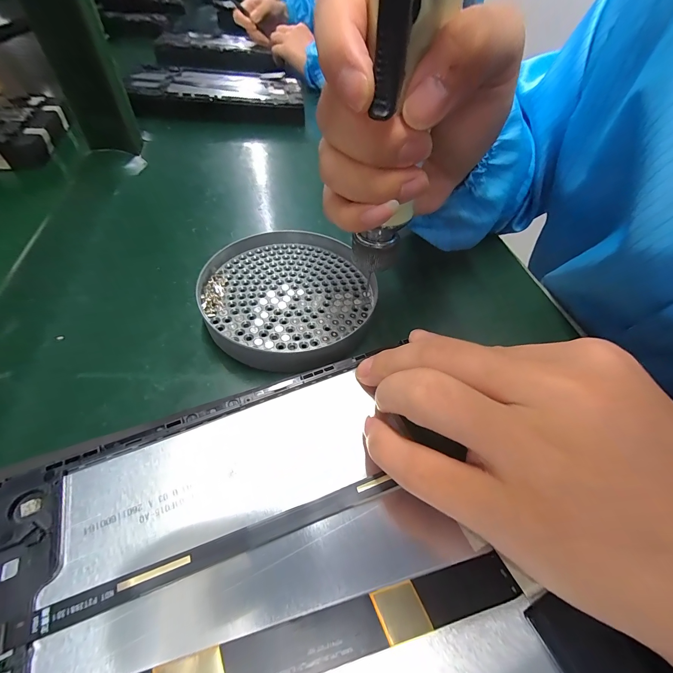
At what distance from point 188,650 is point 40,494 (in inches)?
2.88

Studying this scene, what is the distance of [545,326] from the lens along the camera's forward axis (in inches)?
8.59

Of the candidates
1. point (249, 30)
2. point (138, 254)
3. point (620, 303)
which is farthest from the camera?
point (249, 30)

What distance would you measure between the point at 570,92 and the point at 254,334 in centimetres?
27.3

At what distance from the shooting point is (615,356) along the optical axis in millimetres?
99

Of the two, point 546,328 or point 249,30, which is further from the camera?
point 249,30

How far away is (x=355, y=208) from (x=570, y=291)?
18.2cm

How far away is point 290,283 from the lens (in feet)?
0.694

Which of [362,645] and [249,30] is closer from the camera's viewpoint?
[362,645]

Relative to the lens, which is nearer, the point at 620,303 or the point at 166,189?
the point at 620,303

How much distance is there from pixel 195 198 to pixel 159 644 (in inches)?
12.29

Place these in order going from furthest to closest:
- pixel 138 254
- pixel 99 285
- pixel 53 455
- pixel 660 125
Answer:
pixel 138 254
pixel 99 285
pixel 660 125
pixel 53 455

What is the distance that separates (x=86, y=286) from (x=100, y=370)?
73 millimetres

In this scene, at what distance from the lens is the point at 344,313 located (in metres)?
0.198

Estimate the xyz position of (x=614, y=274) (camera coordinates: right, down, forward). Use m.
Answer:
(0.159, -0.036, 0.175)

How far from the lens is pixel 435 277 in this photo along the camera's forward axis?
0.813ft

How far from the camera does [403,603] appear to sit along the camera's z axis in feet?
0.328

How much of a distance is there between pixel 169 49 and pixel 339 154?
2.392 feet

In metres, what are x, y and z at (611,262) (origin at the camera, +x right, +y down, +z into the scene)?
(0.157, -0.042, 0.174)

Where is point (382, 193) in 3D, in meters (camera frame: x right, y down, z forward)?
(0.020, -0.062, 0.133)

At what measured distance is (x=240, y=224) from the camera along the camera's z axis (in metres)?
0.272

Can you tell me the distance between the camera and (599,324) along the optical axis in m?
0.202

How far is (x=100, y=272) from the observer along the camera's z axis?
0.216 metres
